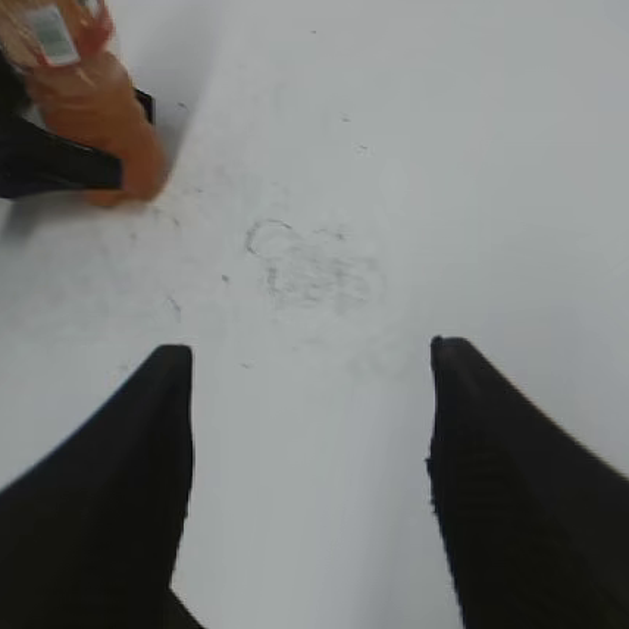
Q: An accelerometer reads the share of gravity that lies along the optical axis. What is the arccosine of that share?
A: about 29 deg
